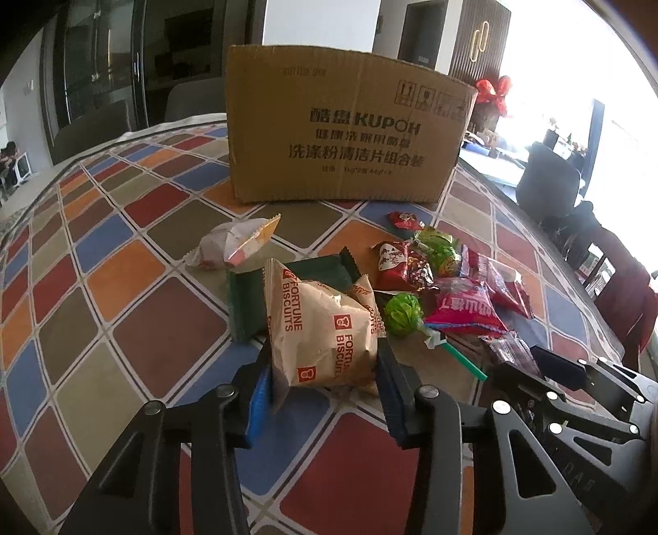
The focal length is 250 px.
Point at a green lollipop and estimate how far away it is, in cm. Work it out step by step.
Pixel: (403, 315)
Endpoints: (395, 294), (409, 335)
Size in pixels = sqrt((409 - 395)^2 + (335 - 294)^2) = 43 px
Real size: about 2.6 cm
Distance = focal length * real size / size in pixels = 250 * 2.6 / 43 = 15.1 cm
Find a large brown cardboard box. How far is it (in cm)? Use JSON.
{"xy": [341, 132], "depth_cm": 18.9}
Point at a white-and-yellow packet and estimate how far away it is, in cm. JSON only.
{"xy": [235, 247], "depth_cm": 14.1}
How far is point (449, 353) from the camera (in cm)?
15.0
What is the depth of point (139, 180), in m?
0.266
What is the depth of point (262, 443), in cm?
10.5
